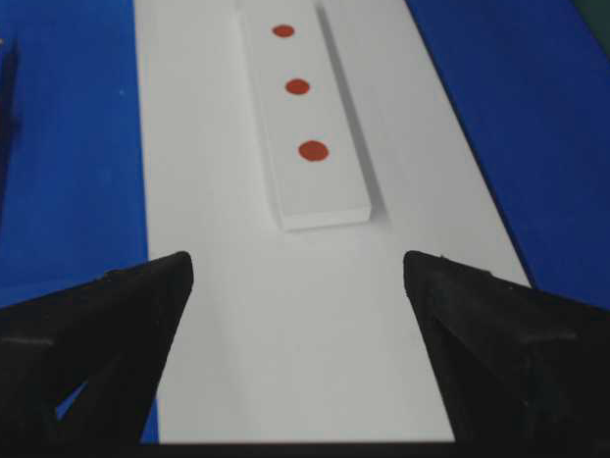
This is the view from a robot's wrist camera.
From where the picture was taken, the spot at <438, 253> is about 15.1 inches away.
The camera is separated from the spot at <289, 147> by 16.4 inches.
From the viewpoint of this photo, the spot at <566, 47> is 20.1 inches away.
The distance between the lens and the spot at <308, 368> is 13.4 inches.
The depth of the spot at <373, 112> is 17.9 inches.
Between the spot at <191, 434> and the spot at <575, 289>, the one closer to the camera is the spot at <191, 434>.
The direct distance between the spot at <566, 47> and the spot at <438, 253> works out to 9.5 inches.
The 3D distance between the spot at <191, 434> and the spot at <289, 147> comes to 7.5 inches.
